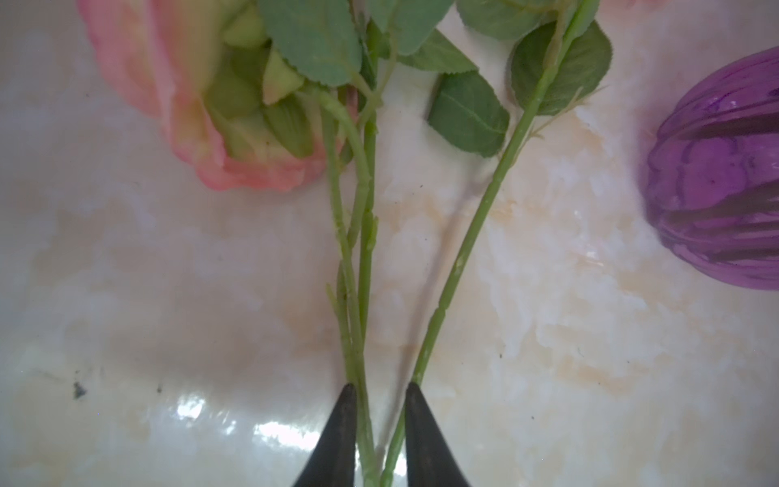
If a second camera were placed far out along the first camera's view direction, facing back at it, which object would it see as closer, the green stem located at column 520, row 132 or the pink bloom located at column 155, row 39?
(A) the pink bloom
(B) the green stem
(B)
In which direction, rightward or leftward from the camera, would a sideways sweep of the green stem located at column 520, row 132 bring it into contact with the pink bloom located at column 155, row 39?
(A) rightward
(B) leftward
(B)
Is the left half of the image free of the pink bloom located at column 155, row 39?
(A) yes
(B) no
(B)
